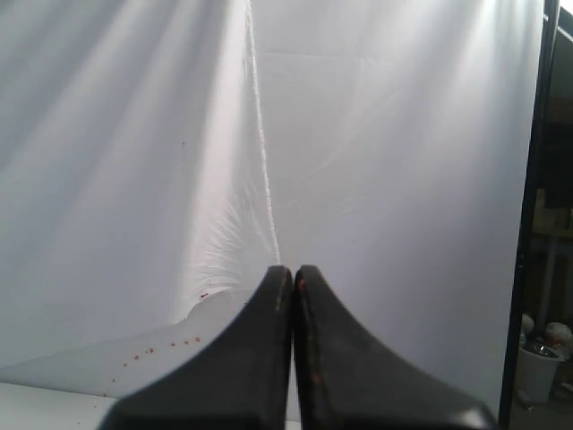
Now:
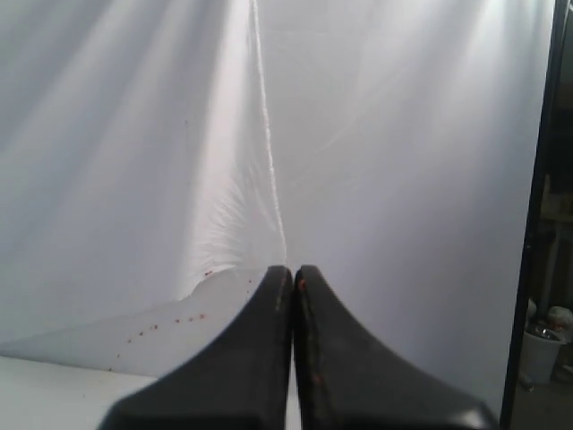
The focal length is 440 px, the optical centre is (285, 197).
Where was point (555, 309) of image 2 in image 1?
[552, 325]
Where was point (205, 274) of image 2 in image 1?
[201, 296]
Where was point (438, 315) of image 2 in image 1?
[436, 336]
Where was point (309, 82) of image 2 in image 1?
[304, 104]
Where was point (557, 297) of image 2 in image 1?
[554, 313]
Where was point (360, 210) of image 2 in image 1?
[356, 231]
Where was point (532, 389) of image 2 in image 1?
[531, 408]
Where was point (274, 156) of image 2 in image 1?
[270, 177]
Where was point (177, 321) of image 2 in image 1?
[173, 344]
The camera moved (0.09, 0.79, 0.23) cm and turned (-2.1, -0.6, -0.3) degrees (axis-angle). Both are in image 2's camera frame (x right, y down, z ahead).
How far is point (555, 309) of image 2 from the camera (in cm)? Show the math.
In image 1: (552, 325)
Lens distortion: small
Without the rotation = (552, 325) rotated by (2.1, 0.6, 0.3) degrees = (555, 310)
Parallax in y = 310 − 309 = 1 px, too small to triangulate
Depth by eye ≈ 324.0 cm
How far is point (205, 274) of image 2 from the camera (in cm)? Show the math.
In image 1: (201, 296)
Lens distortion: small
Without the rotation = (201, 296) rotated by (2.1, 0.6, 0.3) degrees = (206, 279)
Parallax in y = 279 − 274 = 5 px, too small to triangulate
Depth by eye ≈ 80.8 cm
